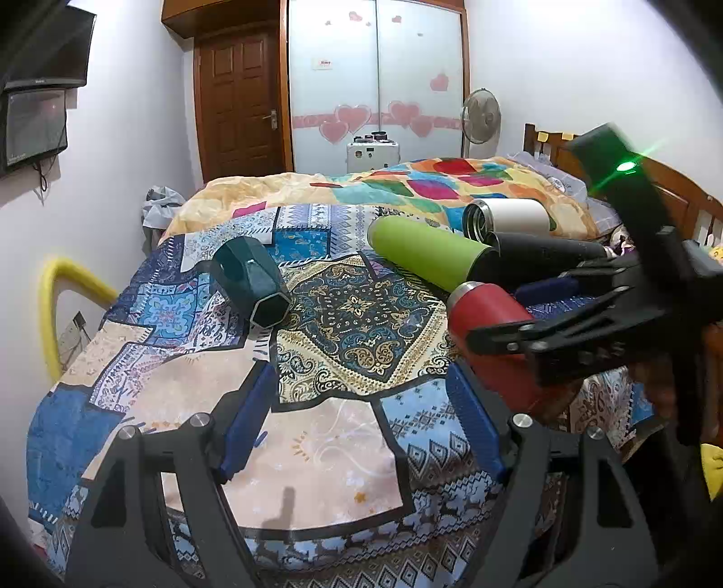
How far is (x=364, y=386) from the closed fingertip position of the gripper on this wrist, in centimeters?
7.9

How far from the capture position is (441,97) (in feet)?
6.043

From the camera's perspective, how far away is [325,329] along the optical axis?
26.0 cm

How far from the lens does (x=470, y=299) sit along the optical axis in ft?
0.649

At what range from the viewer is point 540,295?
0.192 meters

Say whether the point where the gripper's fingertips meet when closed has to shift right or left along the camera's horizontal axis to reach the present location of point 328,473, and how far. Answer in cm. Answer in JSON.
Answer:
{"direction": "left", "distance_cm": 2.0}

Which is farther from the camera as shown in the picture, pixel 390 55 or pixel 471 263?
pixel 390 55

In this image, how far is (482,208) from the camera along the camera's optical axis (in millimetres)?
352

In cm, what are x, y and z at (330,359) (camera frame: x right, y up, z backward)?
(-2.6, -5.6, -22.4)

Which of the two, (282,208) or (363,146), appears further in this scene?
(363,146)

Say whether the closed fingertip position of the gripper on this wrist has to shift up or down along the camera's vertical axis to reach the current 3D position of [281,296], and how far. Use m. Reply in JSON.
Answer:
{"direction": "up", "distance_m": 0.030}

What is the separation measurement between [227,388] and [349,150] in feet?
5.916

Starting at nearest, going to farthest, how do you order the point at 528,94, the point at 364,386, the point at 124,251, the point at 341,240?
the point at 364,386 → the point at 341,240 → the point at 124,251 → the point at 528,94

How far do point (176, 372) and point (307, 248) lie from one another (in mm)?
378

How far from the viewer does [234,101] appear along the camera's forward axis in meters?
1.967

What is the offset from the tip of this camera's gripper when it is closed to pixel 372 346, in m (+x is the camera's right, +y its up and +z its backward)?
(0.008, -0.012, -0.105)

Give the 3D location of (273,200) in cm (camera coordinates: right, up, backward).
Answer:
(-21.9, 22.3, -63.5)

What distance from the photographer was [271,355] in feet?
0.726

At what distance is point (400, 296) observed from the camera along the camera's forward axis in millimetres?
300

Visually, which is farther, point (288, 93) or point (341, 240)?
point (288, 93)

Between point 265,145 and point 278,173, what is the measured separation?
31.3 centimetres

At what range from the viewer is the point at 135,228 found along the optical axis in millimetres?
1217

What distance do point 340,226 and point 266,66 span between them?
248.6 cm

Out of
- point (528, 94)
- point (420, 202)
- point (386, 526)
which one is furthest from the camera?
point (528, 94)

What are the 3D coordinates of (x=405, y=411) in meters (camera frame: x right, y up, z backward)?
(0.029, -0.082, -0.176)

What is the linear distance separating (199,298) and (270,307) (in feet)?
1.096

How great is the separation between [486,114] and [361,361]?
2.011m
